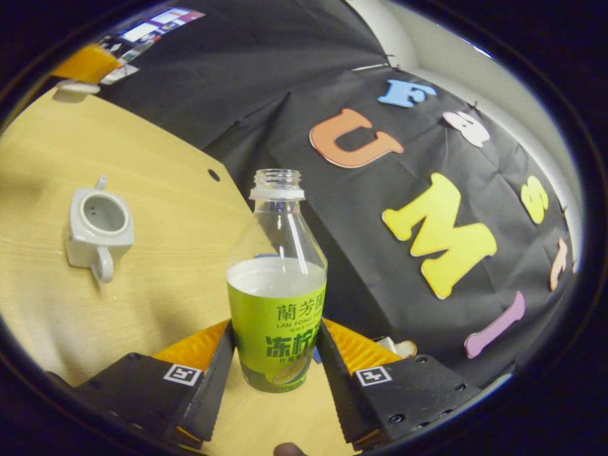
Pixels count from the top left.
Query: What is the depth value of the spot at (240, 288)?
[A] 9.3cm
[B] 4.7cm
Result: A
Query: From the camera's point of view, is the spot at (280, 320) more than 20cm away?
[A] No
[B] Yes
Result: A
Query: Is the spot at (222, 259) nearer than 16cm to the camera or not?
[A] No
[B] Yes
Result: A
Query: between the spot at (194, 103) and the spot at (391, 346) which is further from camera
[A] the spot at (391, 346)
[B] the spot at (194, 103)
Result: B
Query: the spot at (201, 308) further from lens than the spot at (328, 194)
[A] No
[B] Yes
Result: A
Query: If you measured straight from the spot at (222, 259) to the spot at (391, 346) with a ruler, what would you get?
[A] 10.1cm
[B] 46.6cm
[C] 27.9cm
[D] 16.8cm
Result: B
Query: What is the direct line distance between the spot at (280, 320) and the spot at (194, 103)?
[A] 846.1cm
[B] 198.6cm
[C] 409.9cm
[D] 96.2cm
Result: D
